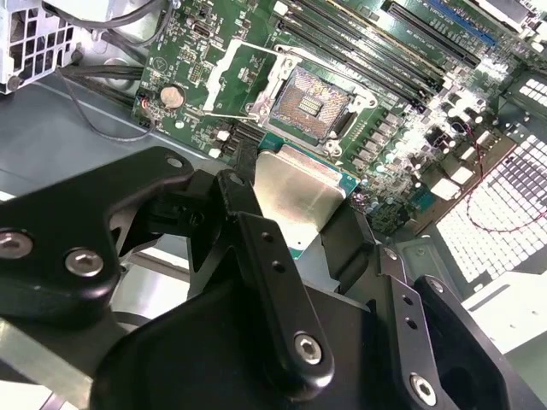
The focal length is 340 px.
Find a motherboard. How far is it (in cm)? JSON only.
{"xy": [377, 89], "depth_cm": 29.4}
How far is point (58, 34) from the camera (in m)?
0.261
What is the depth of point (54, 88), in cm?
29.3
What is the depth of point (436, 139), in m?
0.313
